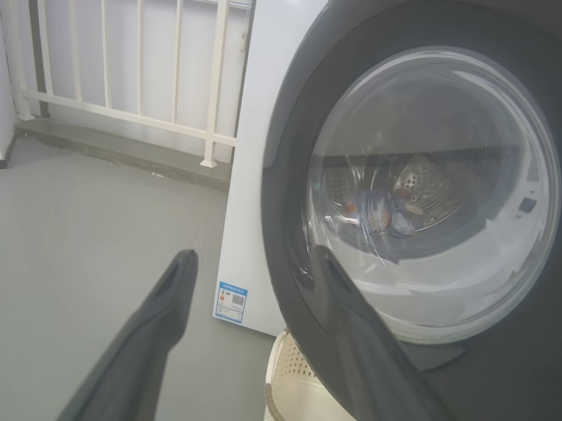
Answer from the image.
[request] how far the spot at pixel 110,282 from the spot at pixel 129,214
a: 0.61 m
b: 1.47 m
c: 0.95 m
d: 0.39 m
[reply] d
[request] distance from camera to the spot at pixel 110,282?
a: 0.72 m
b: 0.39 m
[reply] a
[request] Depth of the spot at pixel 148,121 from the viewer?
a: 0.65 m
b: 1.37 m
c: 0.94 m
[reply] b
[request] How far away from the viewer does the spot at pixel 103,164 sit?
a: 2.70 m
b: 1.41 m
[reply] b
